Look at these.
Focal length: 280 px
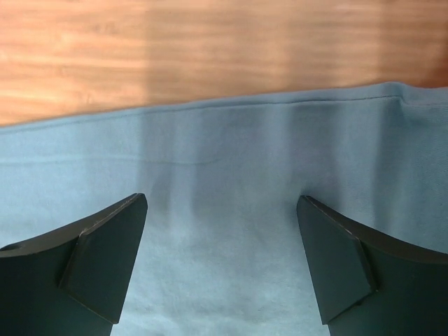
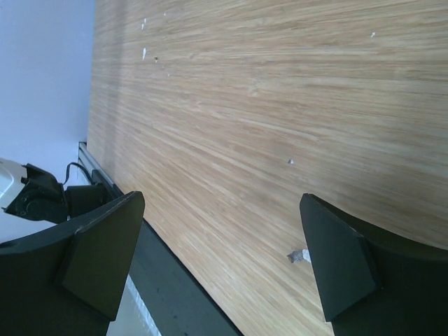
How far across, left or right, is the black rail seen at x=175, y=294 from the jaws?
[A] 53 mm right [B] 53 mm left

[B]

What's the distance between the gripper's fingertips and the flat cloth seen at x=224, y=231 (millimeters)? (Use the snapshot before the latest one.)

24 mm

